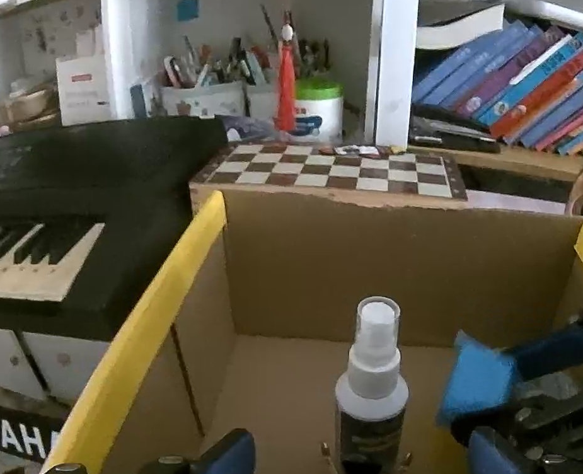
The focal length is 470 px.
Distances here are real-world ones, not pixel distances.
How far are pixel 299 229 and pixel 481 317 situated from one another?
0.451 ft

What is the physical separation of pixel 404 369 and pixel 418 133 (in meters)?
0.388

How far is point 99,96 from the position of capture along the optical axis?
0.711 metres

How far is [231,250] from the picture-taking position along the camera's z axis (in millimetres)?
309

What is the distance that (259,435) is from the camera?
26.9 centimetres

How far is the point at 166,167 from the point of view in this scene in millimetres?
533

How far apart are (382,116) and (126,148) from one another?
327mm

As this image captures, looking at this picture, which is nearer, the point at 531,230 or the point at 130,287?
the point at 531,230

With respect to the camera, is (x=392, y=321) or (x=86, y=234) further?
(x=86, y=234)

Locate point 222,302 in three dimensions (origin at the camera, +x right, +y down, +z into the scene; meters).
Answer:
(-0.046, 0.042, 0.307)

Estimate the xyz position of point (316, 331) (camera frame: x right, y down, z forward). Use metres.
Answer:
(0.017, 0.068, 0.334)

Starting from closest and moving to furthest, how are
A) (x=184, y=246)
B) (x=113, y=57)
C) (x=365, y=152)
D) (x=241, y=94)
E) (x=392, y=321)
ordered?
(x=392, y=321), (x=184, y=246), (x=365, y=152), (x=113, y=57), (x=241, y=94)

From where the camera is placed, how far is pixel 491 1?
54.1 cm

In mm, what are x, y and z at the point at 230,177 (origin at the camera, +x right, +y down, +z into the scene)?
(-65, -65, 501)

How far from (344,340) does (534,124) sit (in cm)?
47.9

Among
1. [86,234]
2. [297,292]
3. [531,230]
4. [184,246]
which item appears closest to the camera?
[184,246]

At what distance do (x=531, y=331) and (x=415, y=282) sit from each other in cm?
9.5

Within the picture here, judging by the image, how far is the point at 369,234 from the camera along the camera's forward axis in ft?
0.947

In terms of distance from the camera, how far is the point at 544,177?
22.68 inches

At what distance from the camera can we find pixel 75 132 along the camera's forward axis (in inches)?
25.79

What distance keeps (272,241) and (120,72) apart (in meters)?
0.536

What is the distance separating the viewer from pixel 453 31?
1.756 feet

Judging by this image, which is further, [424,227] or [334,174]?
[334,174]
